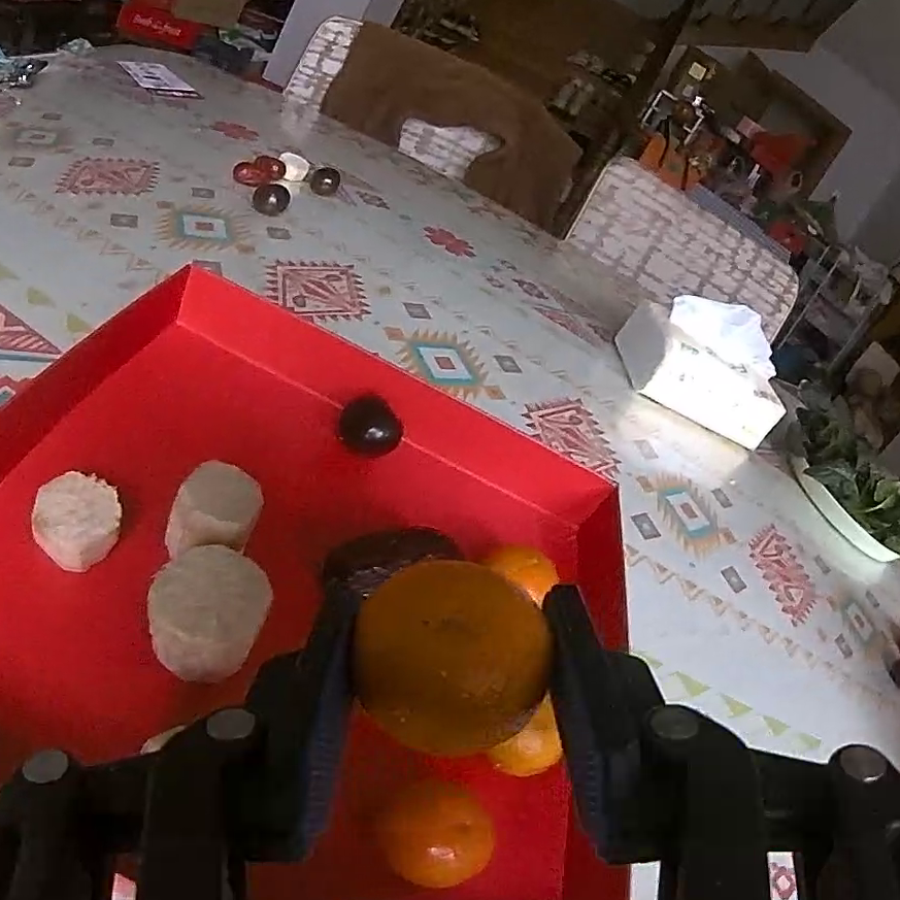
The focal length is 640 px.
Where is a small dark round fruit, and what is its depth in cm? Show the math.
Pixel: (370, 427)
Opposite edges: (350, 400), (386, 454)
Span in the image = sqrt((386 - 350)**2 + (454 - 400)**2) = 65 px
Physical span ~ 2.8 cm
Distance from the camera = focal length * physical span / span in the image = 640 * 2.8 / 65 = 27.6 cm
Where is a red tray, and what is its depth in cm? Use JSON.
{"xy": [210, 362], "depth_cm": 27.2}
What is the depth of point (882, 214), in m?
3.689
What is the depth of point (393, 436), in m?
0.271
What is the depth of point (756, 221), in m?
2.615
